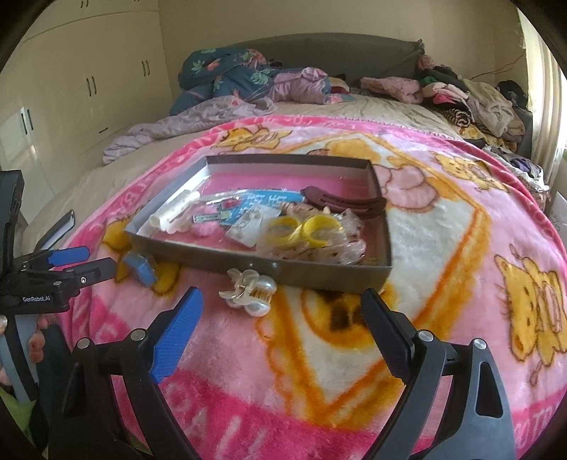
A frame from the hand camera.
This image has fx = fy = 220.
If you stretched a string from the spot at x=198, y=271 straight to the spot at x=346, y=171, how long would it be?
10.5 inches
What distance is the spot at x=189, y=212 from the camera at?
10.7 inches
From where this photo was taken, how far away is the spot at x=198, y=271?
8.8 inches
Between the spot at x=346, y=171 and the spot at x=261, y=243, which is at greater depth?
The spot at x=346, y=171
